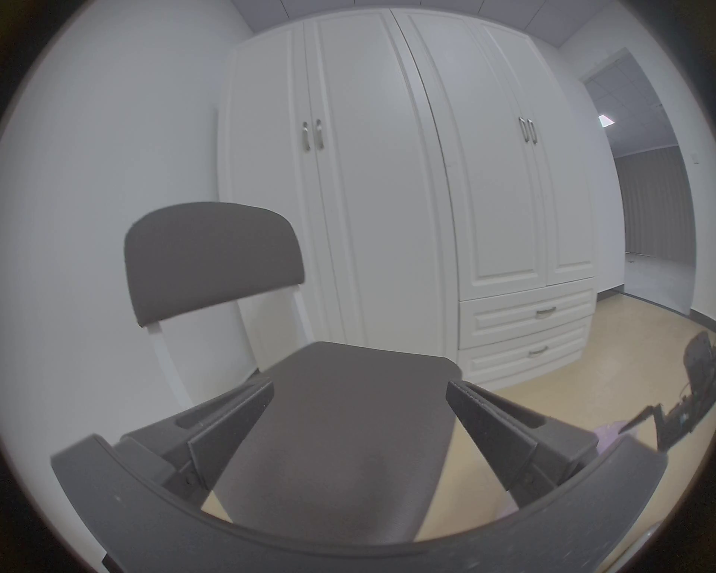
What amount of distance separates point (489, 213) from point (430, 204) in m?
0.210

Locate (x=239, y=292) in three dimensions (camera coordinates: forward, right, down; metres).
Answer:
(0.357, -0.242, 0.011)

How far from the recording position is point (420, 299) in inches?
24.12

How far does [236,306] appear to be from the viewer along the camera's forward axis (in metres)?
0.872

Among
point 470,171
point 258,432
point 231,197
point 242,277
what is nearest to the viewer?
point 258,432

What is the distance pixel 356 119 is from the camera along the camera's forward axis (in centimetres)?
50.2

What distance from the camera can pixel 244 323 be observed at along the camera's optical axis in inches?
26.64

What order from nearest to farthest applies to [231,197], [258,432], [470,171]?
[258,432]
[470,171]
[231,197]

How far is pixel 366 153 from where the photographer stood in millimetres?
528

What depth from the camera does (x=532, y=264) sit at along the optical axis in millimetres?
553

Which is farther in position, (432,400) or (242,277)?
(242,277)

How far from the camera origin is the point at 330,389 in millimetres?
297

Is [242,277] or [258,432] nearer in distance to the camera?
[258,432]

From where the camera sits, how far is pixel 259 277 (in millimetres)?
393

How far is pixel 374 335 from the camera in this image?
651 mm

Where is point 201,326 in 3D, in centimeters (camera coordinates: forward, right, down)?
(67.3, -66.2, 16.4)

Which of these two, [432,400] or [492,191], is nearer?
[432,400]

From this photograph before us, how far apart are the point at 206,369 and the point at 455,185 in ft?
3.830

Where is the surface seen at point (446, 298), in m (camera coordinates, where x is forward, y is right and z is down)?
(0.605, 0.294, 0.038)

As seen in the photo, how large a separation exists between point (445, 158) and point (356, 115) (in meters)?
0.321

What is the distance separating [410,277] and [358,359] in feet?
1.078

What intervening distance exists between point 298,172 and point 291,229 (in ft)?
0.769

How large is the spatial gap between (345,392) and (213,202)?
1.436 feet
